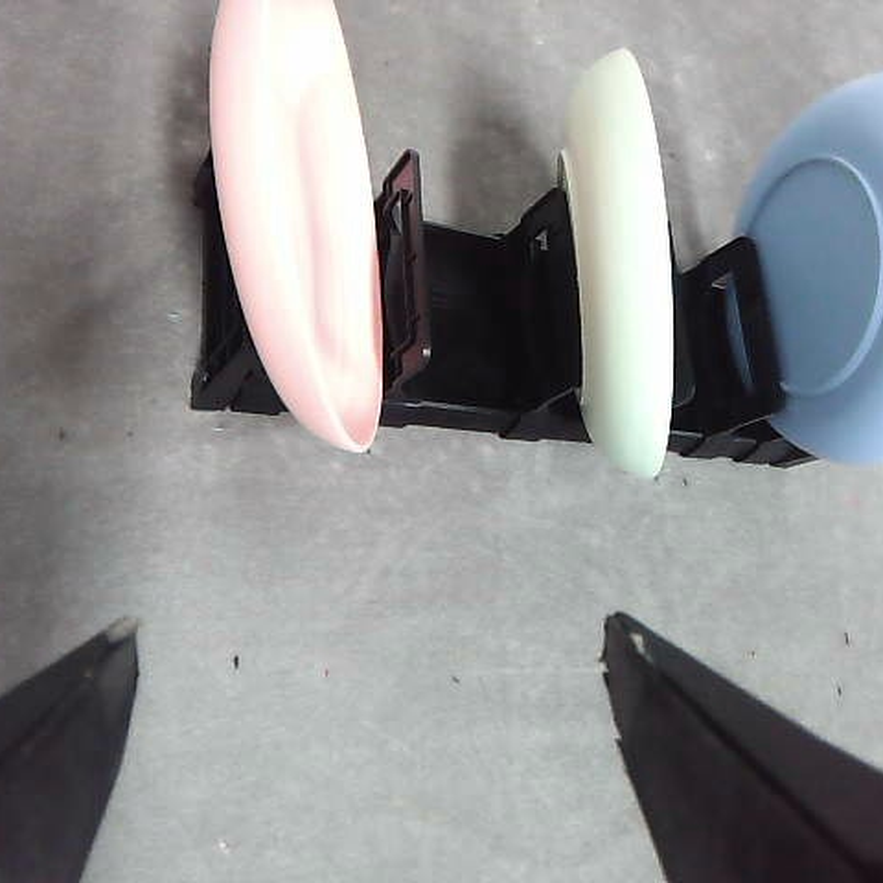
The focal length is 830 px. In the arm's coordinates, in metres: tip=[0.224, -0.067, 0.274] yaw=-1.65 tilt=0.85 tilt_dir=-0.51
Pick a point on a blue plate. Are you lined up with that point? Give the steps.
Blue plate: at (843, 212)
Where the gripper would land if it went straight down: (111, 738)
Offset right in the image ≈ 0.304 m
Offset up in the image ≈ 0.243 m
Image right, in the arm's axes = (cos(yaw), sin(yaw)) = (cos(-1.65), sin(-1.65)) = (-0.079, -0.997)
Image up, in the arm's axes = (-sin(yaw), cos(yaw)) = (0.997, -0.079)
Move = offset right · image right + offset up · image up = 0.304 · (-0.079, -0.997) + 0.243 · (0.997, -0.079) = (0.218, -0.322) m
New position = tip + move = (0.224, -0.067) + (0.218, -0.322) = (0.442, -0.389) m
Distance to move = √(0.218² + (-0.322)²) = 0.389 m
Lined up (within 0.02 m)? 0.389 ≥ 0.02, so no
